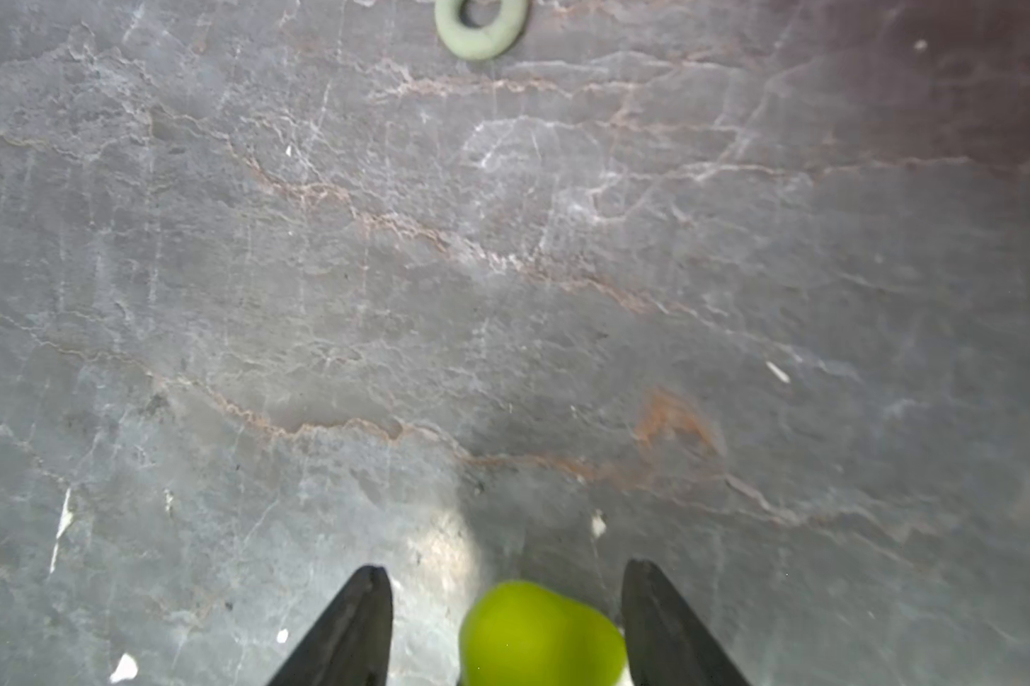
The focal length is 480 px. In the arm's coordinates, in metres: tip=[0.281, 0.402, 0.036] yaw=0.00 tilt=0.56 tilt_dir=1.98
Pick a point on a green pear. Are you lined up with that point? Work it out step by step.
Green pear: pixel (541, 647)
Going straight down, the gripper lands at: (524, 538)
Error right in the image ≈ 0.008 m
Error up in the image ≈ -0.011 m
Image right, in the arm's axes = (cos(yaw), sin(yaw)) = (cos(0.00), sin(0.00)) = (1.000, 0.000)
Image up, in the arm's axes = (-sin(yaw), cos(yaw)) = (0.000, 1.000)
Move = error right * image right + error up * image up = 0.008 * (1.000, 0.000) + (-0.011) * (0.000, 1.000) = (0.008, -0.011) m
Target = tip + move = (0.281, 0.402) + (0.008, -0.011) = (0.289, 0.391) m
Length of the move = sqrt(0.008^2 + (-0.011)^2) = 0.014 m
Lined up (within 0.02 m)? 0.014 < 0.02, so yes
